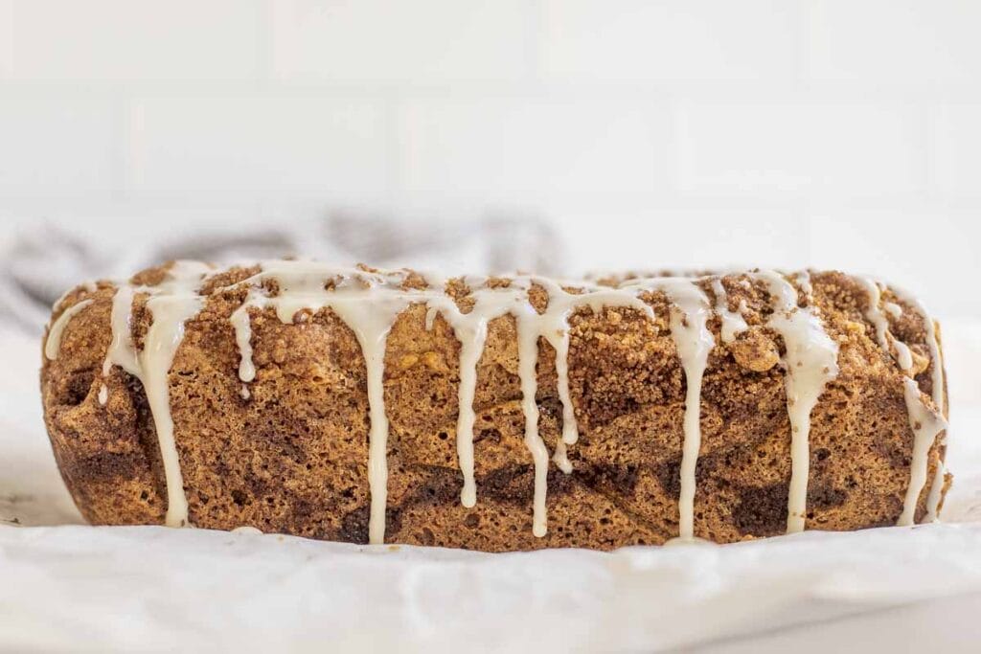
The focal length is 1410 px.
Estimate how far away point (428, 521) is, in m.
0.358
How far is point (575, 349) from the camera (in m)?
0.342
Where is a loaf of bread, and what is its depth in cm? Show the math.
Location: (494, 405)
Endpoints: (48, 398), (941, 412)
Size in pixels = √((941 - 48)² + (412 - 398)²) = 893 px
Physical size ≈ 22.0 cm
Distance from the camera = focal length × physical size / size in pixels = 1410 × 22.0 / 893 = 34.7 cm
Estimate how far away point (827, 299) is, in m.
0.353
